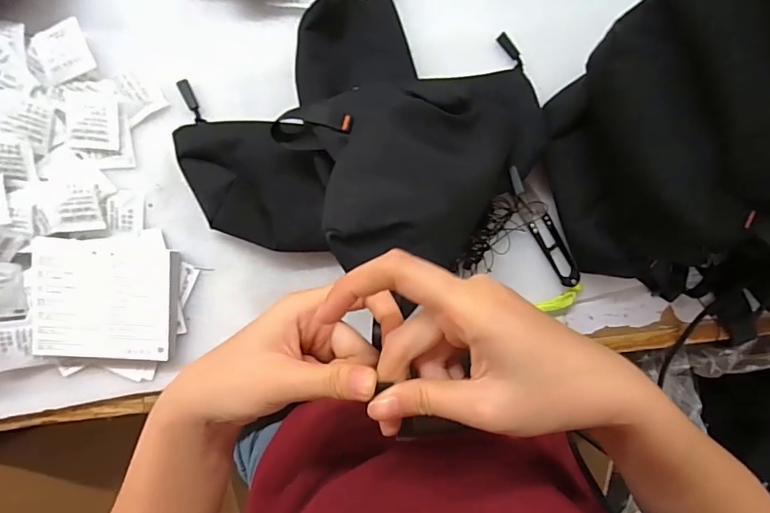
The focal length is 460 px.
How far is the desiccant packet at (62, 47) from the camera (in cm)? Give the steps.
Edge pixels: (31, 63), (85, 36)
Real span ≈ 4.6 cm
Span in the image = √((85 - 31)² + (63 - 36)²) = 60 px
Distance = focal length × real span / span in the image = 460 × 4.6 / 60 = 35.3 cm
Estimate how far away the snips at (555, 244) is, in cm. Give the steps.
Edge pixels: (523, 192), (573, 287)
Real span ≈ 9.7 cm
Span in the image = √((573 - 523)² + (287 - 192)²) = 107 px
Distance = focal length × real span / span in the image = 460 × 9.7 / 107 = 41.7 cm
